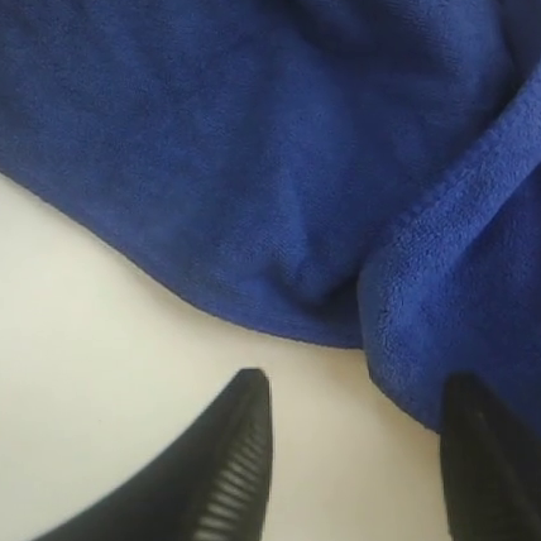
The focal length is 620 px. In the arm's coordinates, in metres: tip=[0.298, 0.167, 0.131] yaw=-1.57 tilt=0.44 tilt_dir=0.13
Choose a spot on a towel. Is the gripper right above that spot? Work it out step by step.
Towel: pixel (407, 168)
Spot straight below the gripper: (363, 369)
Offset right in the picture ~ 0.016 m
Offset up in the picture ~ 0.075 m
Picture right, in the arm's axes = (cos(yaw), sin(yaw)) = (cos(-1.57), sin(-1.57)) = (0.001, -1.000)
Picture up, in the arm's axes = (-sin(yaw), cos(yaw)) = (1.000, 0.001)
Move = offset right * picture right + offset up * picture up = 0.016 * (0.001, -1.000) + 0.075 * (1.000, 0.001) = (0.075, -0.016) m
New position = tip + move = (0.298, 0.167) + (0.075, -0.016) = (0.373, 0.151) m
Distance to move = sqrt(0.075**2 + (-0.016)**2) = 0.077 m
Lined up (within 0.02 m)? 0.077 >= 0.02, so no
